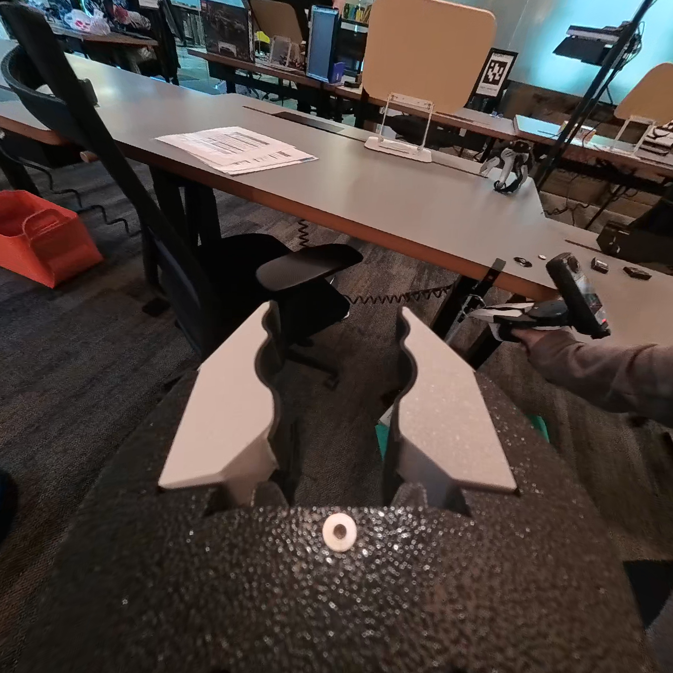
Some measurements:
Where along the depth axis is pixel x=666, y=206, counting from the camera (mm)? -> Approx. 1086 mm
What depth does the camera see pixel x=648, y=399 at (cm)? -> Approx. 35.4 cm
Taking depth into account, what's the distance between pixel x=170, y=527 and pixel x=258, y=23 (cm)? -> Approx. 305.4 cm
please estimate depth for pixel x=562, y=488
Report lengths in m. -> Approx. 0.060 m
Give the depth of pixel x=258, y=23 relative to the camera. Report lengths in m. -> Approx. 2.020 m
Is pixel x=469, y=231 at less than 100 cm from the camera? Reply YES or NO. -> YES
